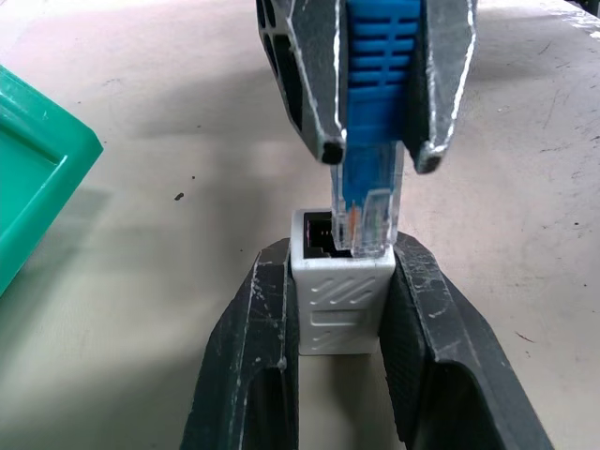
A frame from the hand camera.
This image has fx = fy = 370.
* **coupler position in the image:** <339, 294>
* **pixel <231, 177> depth estimate:** 13.3 centimetres
* **pixel <147, 157> depth (from camera):** 14.3 centimetres
